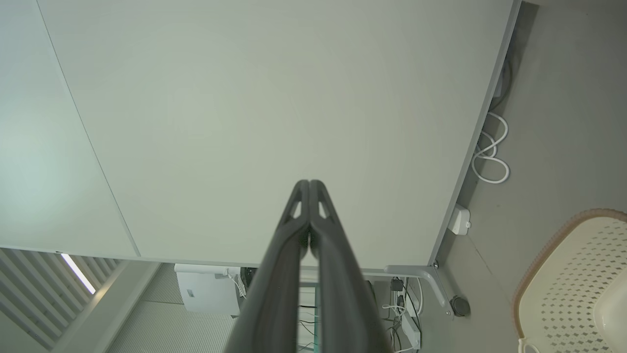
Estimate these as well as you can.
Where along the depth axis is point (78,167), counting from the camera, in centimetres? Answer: That's 75.8 cm.
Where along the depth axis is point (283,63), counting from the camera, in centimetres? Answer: That's 60.1 cm.
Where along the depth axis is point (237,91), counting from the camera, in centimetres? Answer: That's 63.7 cm.
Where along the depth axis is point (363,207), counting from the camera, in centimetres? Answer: That's 81.6 cm.
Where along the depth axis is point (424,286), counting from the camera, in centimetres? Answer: That's 114.6 cm.
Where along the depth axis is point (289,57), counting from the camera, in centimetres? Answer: That's 59.4 cm.
